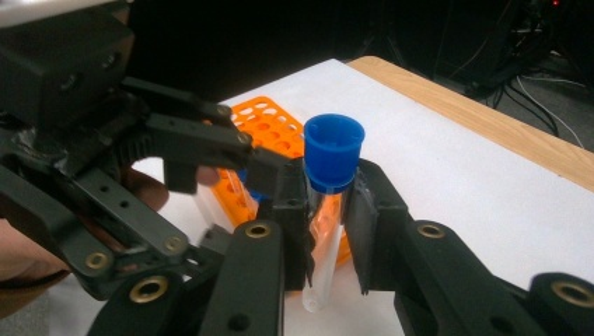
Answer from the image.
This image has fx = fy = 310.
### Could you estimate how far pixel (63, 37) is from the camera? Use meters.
0.108

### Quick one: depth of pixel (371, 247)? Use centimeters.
7.6

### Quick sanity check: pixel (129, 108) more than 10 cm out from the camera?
yes

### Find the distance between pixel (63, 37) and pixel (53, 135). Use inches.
1.5

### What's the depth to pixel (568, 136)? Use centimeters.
127.8

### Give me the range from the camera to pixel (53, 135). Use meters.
0.118

